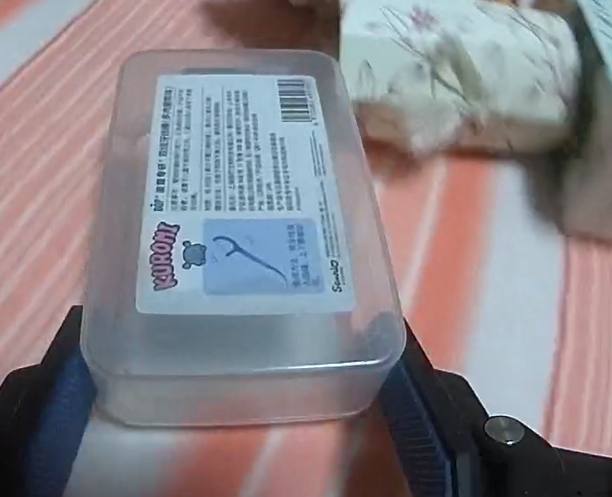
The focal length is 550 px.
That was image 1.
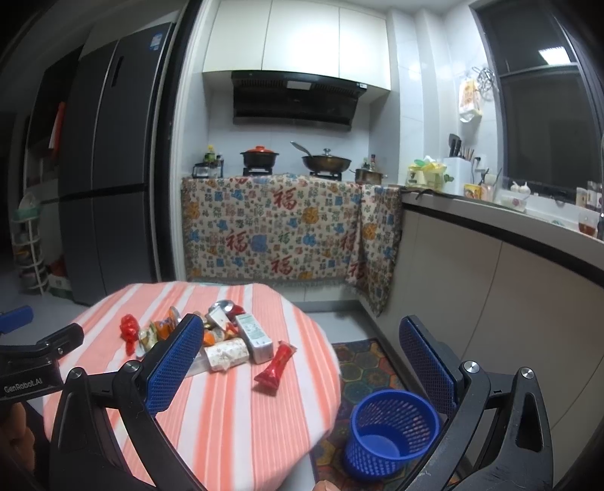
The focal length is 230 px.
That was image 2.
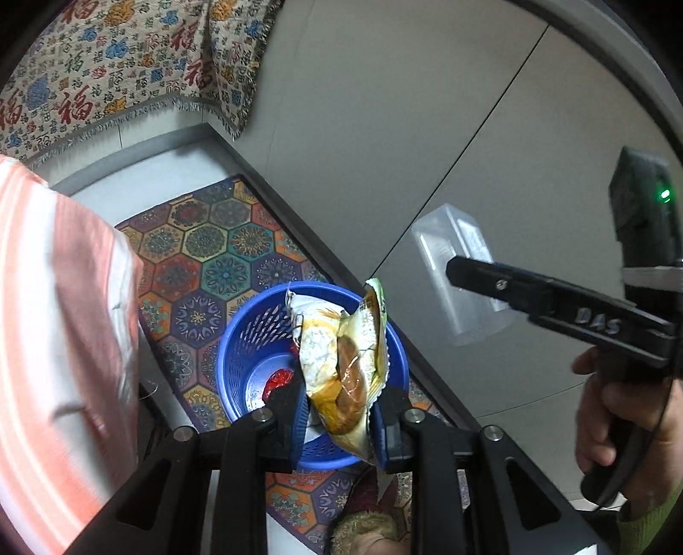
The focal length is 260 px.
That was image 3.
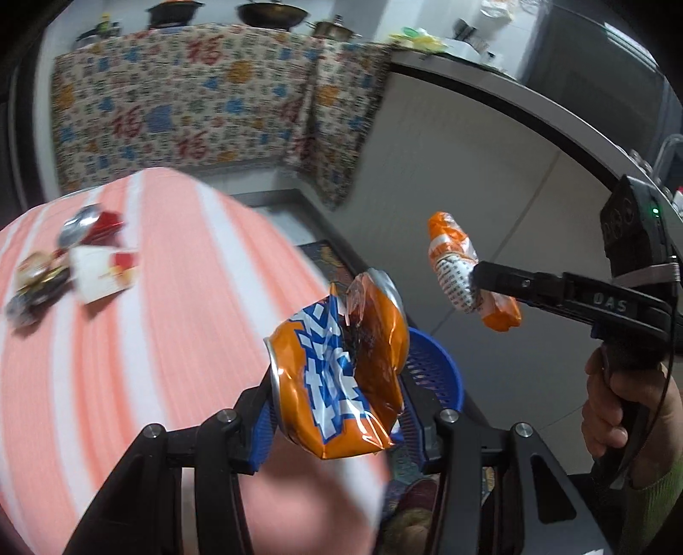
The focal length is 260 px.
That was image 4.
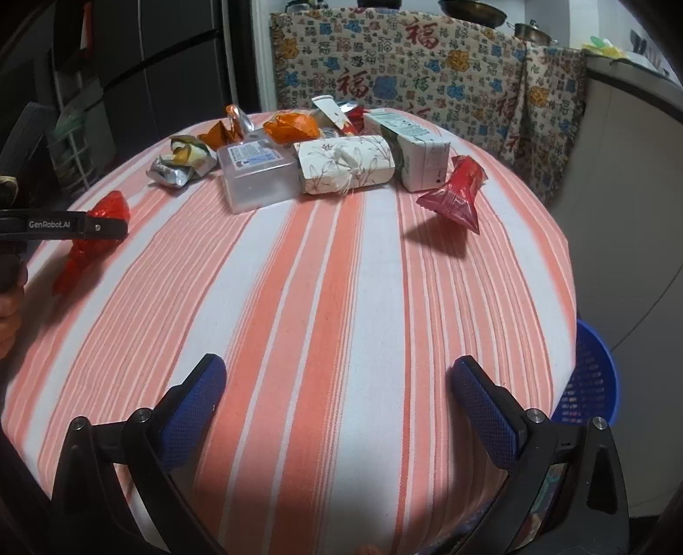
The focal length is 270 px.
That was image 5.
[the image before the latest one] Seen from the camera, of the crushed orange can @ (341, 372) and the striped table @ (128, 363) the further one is the striped table.
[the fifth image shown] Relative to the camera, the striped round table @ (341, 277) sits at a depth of 0.147 metres.
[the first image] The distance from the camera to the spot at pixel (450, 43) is 0.132 metres.
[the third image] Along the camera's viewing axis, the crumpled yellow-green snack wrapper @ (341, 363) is 0.098 metres out.
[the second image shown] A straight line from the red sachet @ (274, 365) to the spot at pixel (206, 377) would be 0.130 metres long.
